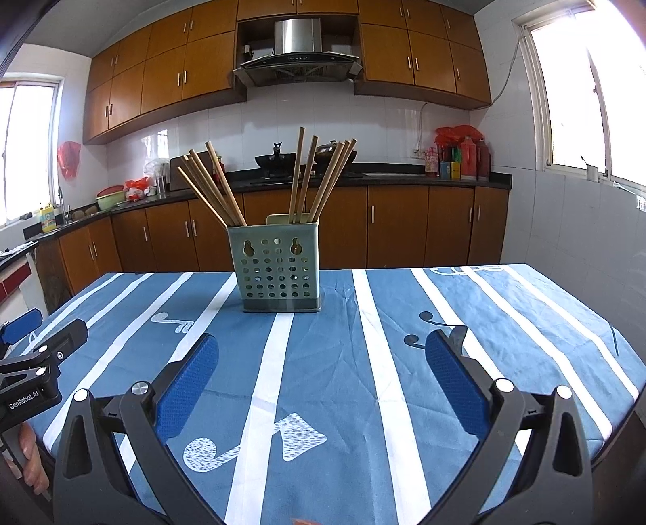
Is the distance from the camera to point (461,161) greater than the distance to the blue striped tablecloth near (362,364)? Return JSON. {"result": true}
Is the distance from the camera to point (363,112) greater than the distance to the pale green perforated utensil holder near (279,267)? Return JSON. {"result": true}
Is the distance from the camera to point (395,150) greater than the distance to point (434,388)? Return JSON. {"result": true}
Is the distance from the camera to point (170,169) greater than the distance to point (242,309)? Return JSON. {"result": true}
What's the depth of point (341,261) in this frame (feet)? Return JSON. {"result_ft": 5}
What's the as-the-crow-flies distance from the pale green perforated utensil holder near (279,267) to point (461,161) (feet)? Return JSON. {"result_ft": 6}
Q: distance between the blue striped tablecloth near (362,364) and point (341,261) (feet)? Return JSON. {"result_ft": 4}
